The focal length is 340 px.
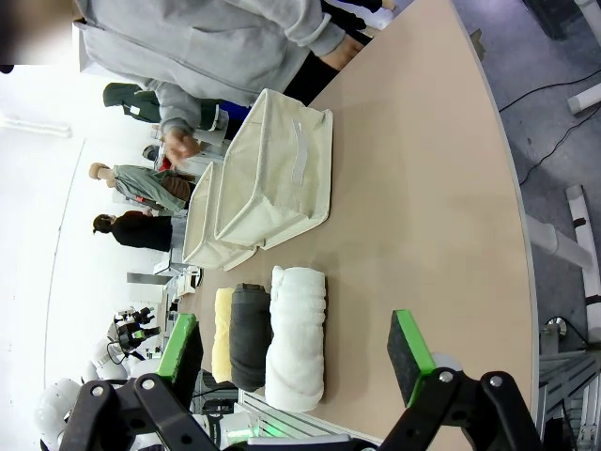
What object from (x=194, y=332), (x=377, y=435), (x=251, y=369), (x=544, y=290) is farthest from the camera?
(x=544, y=290)

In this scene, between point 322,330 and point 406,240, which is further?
point 322,330

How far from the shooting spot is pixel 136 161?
5.044m

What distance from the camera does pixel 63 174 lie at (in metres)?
4.320

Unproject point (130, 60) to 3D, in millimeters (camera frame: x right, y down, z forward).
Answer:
(-392, -393, 642)

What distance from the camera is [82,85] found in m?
3.560

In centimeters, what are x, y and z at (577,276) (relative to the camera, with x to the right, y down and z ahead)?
(88.9, 14.3, 82.6)

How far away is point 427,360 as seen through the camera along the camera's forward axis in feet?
0.327

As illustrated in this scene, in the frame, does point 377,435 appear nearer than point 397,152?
Yes

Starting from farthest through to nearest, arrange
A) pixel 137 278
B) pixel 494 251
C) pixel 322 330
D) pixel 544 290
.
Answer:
pixel 137 278, pixel 544 290, pixel 322 330, pixel 494 251

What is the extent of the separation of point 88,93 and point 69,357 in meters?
3.632

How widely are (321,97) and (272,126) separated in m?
0.188

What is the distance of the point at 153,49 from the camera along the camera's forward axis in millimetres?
615

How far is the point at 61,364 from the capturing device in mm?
3590

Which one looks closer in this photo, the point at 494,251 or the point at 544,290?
the point at 494,251

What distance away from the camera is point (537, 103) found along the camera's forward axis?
101.8 centimetres

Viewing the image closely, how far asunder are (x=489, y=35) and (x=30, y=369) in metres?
5.758

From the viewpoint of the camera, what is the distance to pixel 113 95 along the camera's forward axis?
2147mm

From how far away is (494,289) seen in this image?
0.275m

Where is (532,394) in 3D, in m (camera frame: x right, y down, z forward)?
(0.195, 0.136, 0.215)

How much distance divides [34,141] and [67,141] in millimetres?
601

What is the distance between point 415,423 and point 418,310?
0.298 m

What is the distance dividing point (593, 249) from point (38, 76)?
5465mm
